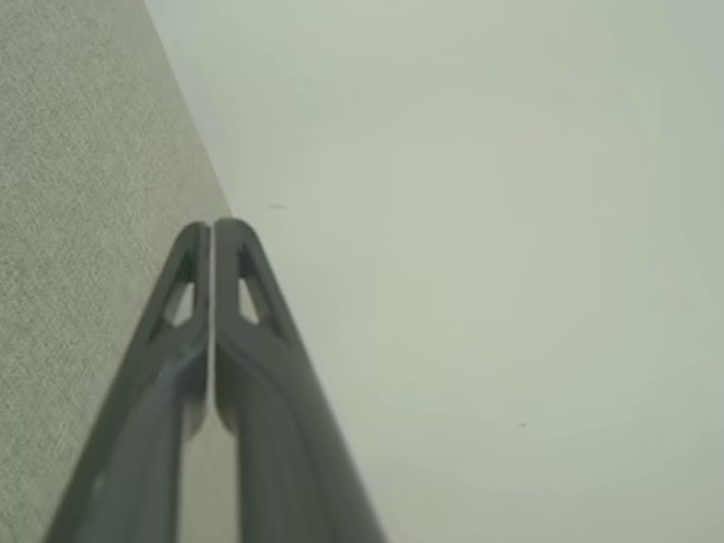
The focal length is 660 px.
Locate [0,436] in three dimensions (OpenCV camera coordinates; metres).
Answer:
(-0.124, 0.059, 0.208)

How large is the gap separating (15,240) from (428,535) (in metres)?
0.868

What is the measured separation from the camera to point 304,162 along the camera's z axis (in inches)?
26.21

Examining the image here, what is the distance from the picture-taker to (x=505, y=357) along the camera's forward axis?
81.7 cm

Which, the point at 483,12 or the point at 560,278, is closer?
the point at 483,12

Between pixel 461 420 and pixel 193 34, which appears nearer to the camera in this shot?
pixel 193 34

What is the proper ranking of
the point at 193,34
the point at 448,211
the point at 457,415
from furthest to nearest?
the point at 457,415 → the point at 448,211 → the point at 193,34

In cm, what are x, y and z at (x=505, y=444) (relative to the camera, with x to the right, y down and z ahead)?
(17.3, 21.5, 89.0)

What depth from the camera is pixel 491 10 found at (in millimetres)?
611

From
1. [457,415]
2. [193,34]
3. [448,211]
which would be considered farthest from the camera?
[457,415]

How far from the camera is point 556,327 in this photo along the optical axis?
795mm

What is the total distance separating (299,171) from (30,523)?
19.59 inches

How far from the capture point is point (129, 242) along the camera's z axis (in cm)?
33.3

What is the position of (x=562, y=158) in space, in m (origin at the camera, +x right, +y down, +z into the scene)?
(0.188, -0.111, 0.675)

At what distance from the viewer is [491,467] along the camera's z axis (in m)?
0.909

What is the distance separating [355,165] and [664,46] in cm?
28.1

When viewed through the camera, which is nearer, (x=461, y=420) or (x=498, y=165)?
(x=498, y=165)

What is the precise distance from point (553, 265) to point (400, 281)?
0.510 ft

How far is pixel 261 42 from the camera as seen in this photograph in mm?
595

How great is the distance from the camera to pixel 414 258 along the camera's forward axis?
0.740 m

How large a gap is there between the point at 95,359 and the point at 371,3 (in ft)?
1.451

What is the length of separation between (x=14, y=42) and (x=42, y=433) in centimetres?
16.9

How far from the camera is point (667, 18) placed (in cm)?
58.7
